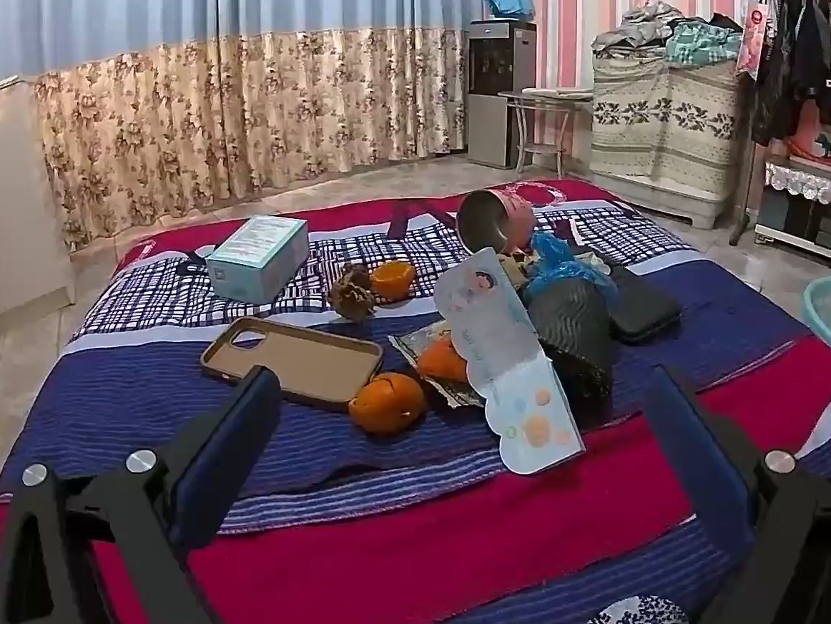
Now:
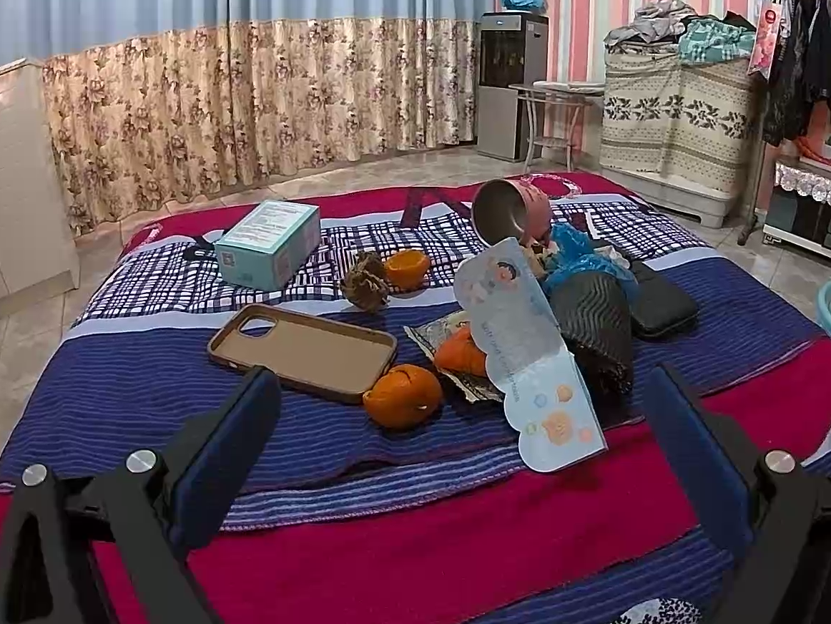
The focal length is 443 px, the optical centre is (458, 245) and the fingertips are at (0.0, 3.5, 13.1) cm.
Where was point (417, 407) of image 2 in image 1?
[401, 413]
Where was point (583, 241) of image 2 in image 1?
[562, 249]
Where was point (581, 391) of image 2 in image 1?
[558, 395]
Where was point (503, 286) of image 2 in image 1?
[481, 295]
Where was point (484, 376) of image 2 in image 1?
[466, 383]
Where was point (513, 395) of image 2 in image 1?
[493, 400]
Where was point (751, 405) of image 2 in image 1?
[732, 405]
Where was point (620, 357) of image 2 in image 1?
[598, 361]
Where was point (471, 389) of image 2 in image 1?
[453, 395]
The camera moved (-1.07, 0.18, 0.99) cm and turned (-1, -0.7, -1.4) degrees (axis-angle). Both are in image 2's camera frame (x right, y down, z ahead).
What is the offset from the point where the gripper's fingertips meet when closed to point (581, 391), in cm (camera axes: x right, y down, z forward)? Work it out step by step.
Same point in image 1: (558, 395)
Lens distortion: too large to triangulate
Depth by eye ≈ 24.2 cm
Right of the camera ≈ 7.2 cm
Down from the camera ≈ 8.5 cm
From the fingertips = (right, down, depth) - fingertips = (7.2, 8.5, 24.2) - (0.0, 3.5, 13.1) = (7.2, 5.0, 11.1) cm
Between the fingers? no
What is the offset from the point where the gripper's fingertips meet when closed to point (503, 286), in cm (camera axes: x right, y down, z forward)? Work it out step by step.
Same point in image 1: (481, 295)
Lens distortion: small
With the camera's turn undone = (481, 295) rotated by (1, 0.7, 1.4) degrees = (485, 288)
Shift in x = 485 - 503 = -18 px
Pixels from centre = 485 - 458 = 27 px
Depth = (focal length × move right - pixels from centre × move ahead) / shift = (443 × (-1.07) - 27 × 0.99) / (-18) = (-474.01 - 26.73) / (-18) = -500.74 / (-18) = 27.8 cm
Right of the camera = (x - centre x) × depth / focal length = (503 - 458) × 27.8 / 443 = 2.8 cm
Down from the camera = (y - centre y) × depth / focal length = (286 - 245) × 27.8 / 443 = 2.6 cm
From the fingertips = (right, down, depth) - fingertips = (2.8, 2.6, 27.8) - (0.0, 3.5, 13.1) = (2.8, -0.9, 14.7) cm
Between the fingers? no
